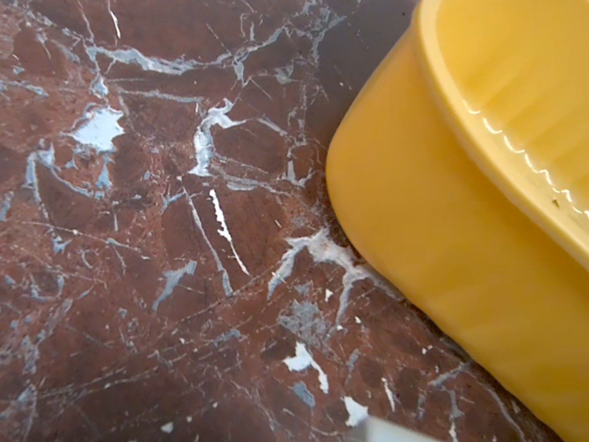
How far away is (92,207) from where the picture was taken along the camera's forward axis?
0.422 feet

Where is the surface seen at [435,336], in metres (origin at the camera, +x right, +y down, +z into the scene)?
(0.051, 0.042, 0.189)

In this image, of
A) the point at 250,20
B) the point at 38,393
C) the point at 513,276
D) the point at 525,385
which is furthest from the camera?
the point at 250,20

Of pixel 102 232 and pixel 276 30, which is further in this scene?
pixel 276 30

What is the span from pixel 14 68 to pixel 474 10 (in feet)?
0.690

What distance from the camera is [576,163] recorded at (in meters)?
0.282

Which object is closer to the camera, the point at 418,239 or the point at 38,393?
the point at 38,393

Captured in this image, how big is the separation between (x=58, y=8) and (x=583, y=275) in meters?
0.187

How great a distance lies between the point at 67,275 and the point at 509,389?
16.5 centimetres

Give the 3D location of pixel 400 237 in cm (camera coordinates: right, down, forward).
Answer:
(3.3, 0.6, 16.3)

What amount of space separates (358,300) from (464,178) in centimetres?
5.8

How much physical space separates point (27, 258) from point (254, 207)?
0.273ft

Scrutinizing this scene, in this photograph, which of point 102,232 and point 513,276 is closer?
point 102,232

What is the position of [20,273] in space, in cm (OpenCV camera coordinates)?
(-7.6, 1.4, 10.7)

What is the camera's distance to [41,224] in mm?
117

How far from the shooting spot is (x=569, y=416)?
0.596ft

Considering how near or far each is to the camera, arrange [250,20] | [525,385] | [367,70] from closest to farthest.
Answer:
[525,385] → [250,20] → [367,70]

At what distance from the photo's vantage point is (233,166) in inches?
6.71

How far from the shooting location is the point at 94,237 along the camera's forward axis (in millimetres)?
125

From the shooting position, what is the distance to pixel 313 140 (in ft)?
0.668

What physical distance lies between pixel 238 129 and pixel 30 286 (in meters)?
0.102

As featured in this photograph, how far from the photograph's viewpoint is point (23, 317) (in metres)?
0.103

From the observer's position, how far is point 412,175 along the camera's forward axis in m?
0.150
